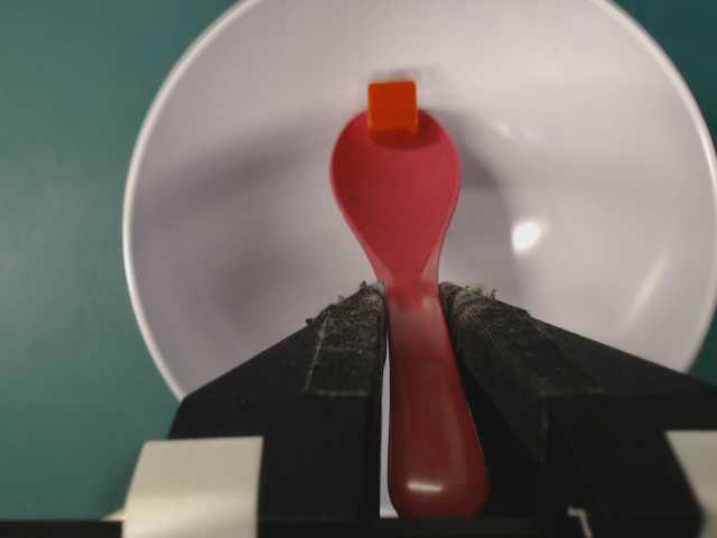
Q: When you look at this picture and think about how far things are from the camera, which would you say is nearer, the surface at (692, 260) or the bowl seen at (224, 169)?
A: the surface at (692, 260)
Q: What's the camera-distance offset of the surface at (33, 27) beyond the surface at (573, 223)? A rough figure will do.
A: 2 in
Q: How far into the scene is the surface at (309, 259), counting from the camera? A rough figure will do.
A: 9 in
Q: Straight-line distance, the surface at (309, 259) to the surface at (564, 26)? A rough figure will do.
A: 4 in
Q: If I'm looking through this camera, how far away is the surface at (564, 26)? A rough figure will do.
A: 8 in
